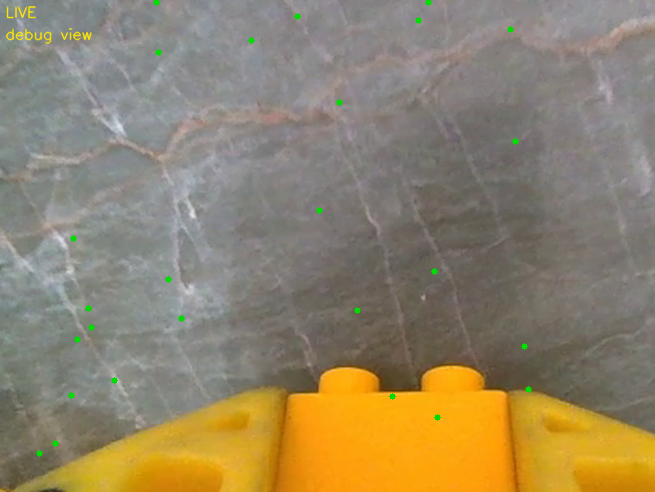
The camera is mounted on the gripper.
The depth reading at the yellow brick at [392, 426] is 9 cm.
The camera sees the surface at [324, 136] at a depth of 11 cm.
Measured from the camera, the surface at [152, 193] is 11 cm away.
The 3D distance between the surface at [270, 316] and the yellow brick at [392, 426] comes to 3 cm.
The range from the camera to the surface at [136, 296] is 12 cm.
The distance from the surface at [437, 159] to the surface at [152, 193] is 5 cm.
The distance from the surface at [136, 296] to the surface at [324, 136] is 4 cm.
